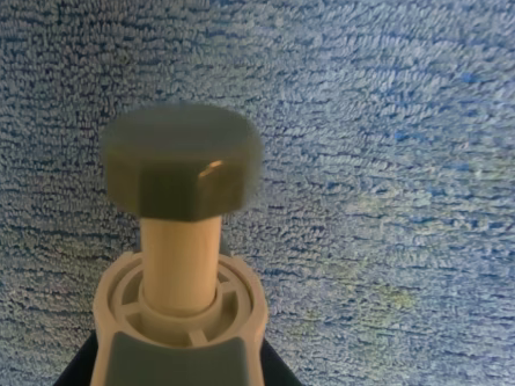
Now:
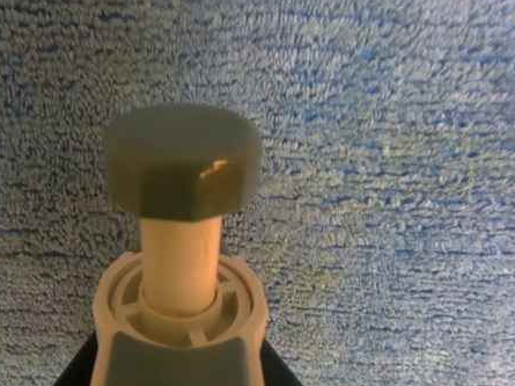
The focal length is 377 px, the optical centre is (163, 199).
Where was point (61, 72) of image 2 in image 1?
[160, 85]
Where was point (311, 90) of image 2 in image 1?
[406, 112]
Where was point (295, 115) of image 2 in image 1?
[387, 135]
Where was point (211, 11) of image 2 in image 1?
[313, 31]
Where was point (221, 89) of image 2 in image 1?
[315, 107]
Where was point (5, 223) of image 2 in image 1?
[88, 227]
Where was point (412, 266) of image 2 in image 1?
[495, 291]
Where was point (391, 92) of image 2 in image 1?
[490, 115]
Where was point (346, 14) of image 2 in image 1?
[450, 37]
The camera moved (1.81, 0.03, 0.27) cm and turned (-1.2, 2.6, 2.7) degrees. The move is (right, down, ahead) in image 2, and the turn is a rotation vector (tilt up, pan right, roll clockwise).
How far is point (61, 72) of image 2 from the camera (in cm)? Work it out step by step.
Same point in image 1: (160, 85)
Lens distortion: small
Without the rotation = (160, 85) rotated by (1.2, -2.6, -2.7) degrees = (137, 77)
Parallax in x = 137 - 61 = 76 px
Pixels from centre = 137 - 163 = -26 px
Depth = (focal length * move right - pixels from centre * move ahead) / parallax = (377 * 1.81 - (-26) * 0.27) / 76 = (682.37 - (-7.02)) / 76 = 689.39 / 76 = 9.1 cm
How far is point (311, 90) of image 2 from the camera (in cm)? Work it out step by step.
Same point in image 1: (406, 112)
Lens distortion: small
Without the rotation = (406, 112) rotated by (1.2, -2.6, -2.7) degrees = (379, 95)
Parallax in x = 379 - 311 = 68 px
Pixels from centre = 379 - 163 = 216 px
Depth = (focal length * move right - pixels from centre * move ahead) / parallax = (377 * 1.81 - 216 * 0.27) / 68 = (682.37 - 58.32) / 68 = 624.05 / 68 = 9.2 cm
